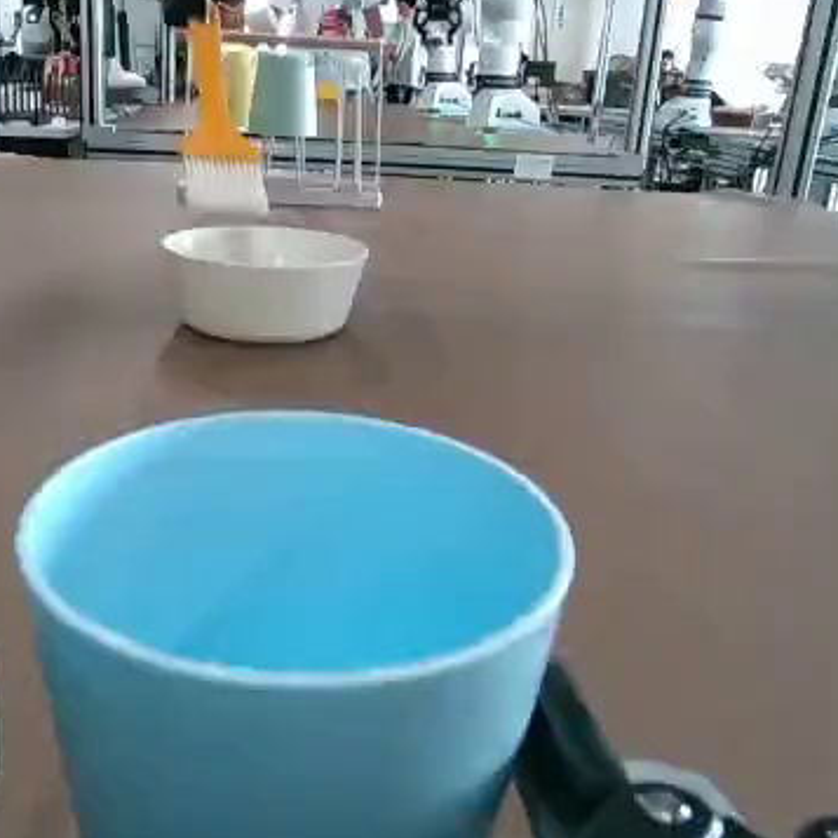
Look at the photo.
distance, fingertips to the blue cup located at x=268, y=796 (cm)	5
